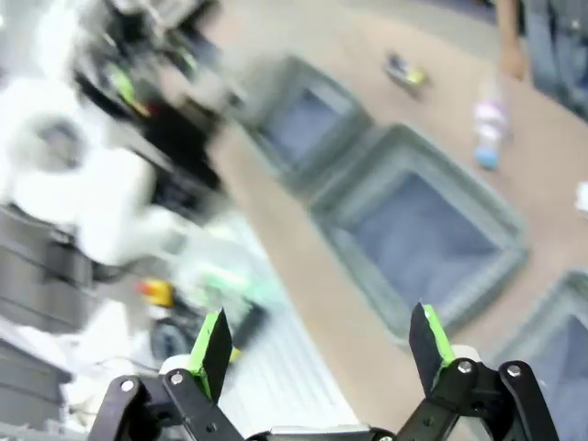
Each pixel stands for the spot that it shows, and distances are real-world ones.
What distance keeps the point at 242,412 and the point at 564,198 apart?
76.1 centimetres

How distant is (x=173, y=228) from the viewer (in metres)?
0.740

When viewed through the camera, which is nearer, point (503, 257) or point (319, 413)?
point (503, 257)

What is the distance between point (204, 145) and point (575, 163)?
1.736 metres

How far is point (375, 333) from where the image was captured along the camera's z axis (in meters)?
0.467

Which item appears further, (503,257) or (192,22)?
(192,22)

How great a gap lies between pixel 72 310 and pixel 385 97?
329.0 centimetres

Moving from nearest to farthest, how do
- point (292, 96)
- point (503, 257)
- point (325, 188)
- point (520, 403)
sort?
point (520, 403), point (503, 257), point (325, 188), point (292, 96)

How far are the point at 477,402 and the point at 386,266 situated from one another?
1.366 ft

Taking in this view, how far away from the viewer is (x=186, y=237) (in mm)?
765

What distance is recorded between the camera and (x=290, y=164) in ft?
2.314

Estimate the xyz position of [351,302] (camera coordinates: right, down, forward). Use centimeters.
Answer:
(8.4, 11.9, 51.1)

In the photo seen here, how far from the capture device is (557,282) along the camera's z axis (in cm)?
33.9

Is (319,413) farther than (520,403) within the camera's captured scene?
Yes

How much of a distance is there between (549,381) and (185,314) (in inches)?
34.36

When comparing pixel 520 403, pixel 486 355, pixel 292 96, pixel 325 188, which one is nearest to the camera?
pixel 520 403

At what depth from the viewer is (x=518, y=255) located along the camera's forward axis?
354 millimetres

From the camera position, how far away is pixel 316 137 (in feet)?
2.273

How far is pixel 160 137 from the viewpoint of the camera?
1.623 metres

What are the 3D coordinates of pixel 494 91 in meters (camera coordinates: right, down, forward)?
(0.364, -0.250, 0.509)

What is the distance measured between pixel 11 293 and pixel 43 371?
0.872 m

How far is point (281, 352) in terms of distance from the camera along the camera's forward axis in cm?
70.2

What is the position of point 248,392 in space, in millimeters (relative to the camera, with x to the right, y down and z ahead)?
(-114, 383, 702)
